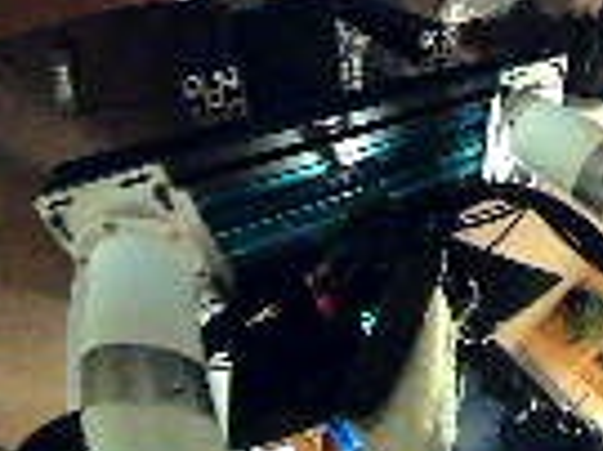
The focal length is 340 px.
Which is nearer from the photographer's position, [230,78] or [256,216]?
[230,78]

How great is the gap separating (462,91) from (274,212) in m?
0.229

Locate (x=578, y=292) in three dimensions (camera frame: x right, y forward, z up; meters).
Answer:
(3.285, 3.501, -1.166)

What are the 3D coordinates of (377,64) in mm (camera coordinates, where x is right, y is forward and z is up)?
(146, 643, 329)

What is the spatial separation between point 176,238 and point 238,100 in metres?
0.136

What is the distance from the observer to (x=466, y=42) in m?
0.927

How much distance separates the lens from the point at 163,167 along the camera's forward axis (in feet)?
0.927

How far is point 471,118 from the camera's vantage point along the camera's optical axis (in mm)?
333

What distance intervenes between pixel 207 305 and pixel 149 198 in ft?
0.488

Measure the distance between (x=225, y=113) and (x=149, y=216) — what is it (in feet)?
0.373

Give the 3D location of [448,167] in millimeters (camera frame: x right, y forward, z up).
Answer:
(171, 375, 62)

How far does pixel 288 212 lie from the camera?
1.162ft

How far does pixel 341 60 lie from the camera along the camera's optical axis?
62.6cm

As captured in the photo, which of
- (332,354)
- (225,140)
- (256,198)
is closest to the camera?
(225,140)

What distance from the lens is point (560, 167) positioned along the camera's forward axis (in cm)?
28.5

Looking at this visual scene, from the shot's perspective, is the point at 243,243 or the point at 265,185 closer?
the point at 265,185

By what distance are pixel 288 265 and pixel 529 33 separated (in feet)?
2.948

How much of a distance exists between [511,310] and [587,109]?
0.590 m

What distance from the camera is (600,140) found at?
24.6 centimetres

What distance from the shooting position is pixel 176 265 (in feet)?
1.002

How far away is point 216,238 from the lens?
0.353 m

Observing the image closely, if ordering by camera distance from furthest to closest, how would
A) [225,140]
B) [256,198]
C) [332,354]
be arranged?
1. [332,354]
2. [256,198]
3. [225,140]

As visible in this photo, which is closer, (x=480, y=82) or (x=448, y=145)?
(x=480, y=82)
